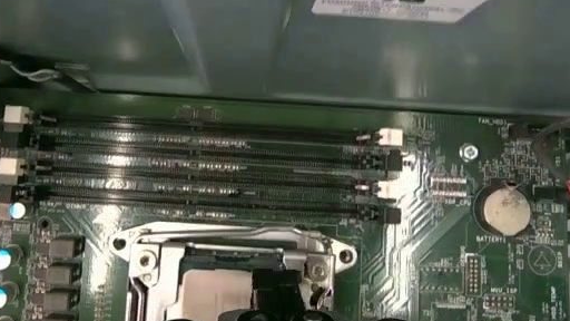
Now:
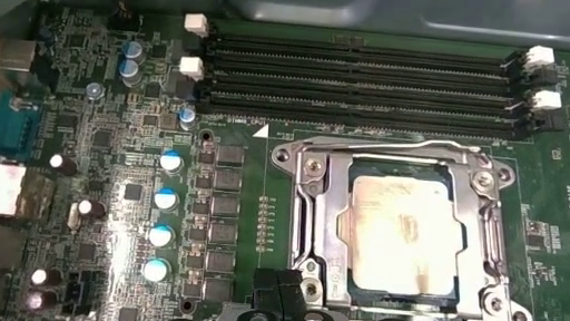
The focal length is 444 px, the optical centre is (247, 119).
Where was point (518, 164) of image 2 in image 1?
[364, 243]
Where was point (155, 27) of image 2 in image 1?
out of view
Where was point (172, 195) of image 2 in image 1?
[2, 295]
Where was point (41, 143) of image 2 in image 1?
out of view
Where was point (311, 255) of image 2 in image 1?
out of view
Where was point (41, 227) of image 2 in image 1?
out of view
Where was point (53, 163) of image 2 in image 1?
out of view
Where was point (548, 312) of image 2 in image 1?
out of view
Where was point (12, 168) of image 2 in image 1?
out of view
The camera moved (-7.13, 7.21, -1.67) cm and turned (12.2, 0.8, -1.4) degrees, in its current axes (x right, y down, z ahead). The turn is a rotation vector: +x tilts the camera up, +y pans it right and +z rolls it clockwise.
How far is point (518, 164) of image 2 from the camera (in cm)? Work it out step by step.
In image 1: (364, 243)
Lens distortion: small
Without the rotation = (364, 243) rotated by (-12.2, -0.8, 1.4) degrees = (363, 356)
Parallax in y = 356 - 164 = 192 px
Pixels from centre = 356 - 119 = 237 px
Depth = (focal length · move down - pixels from centre · move ahead) / parallax = (444 · 7.21 - 237 · (-1.67)) / 192 = (3201.24 - (-395.79)) / 192 = 3597.03 / 192 = 18.7 cm
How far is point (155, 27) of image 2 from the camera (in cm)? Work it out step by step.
In image 1: out of view, so can't triangulate
Depth by eye ≈ 20.1 cm
